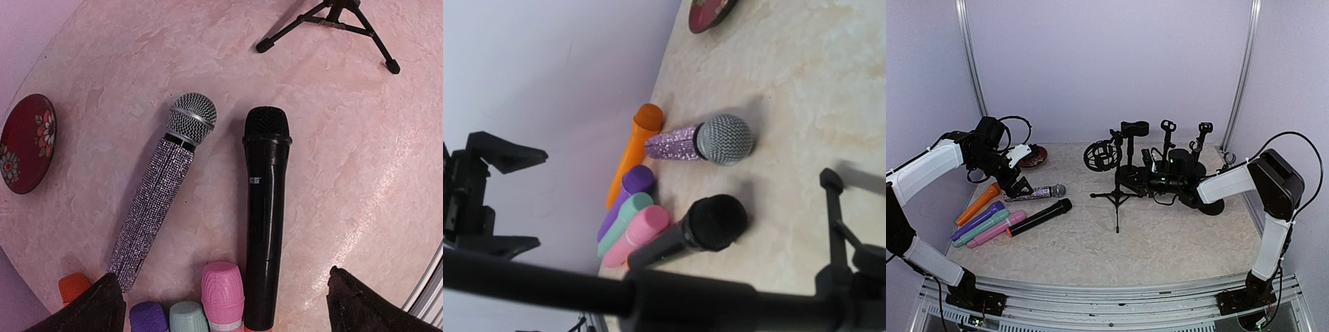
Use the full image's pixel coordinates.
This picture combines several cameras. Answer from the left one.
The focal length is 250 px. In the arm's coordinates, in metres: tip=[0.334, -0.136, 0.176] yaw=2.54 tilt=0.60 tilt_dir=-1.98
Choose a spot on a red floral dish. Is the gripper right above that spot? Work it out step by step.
Red floral dish: pixel (28, 142)
Spot straight below the gripper: (244, 232)
Gap right in the picture ≈ -0.333 m
Gap up in the picture ≈ 0.125 m
Picture right, in the arm's axes = (cos(yaw), sin(yaw)) = (cos(2.54), sin(2.54)) = (-0.824, 0.566)
Picture up, in the arm's axes = (-sin(yaw), cos(yaw)) = (-0.566, -0.824)
Move = gap right · picture right + gap up · picture up = -0.333 · (-0.824, 0.566) + 0.125 · (-0.566, -0.824) = (0.204, -0.291) m
New position = tip + move = (0.334, -0.136) + (0.204, -0.291) = (0.538, -0.427) m
Distance to move = √(0.204² + (-0.291)²) = 0.355 m
Lined up (within 0.02 m)? 0.355 ≥ 0.02, so no
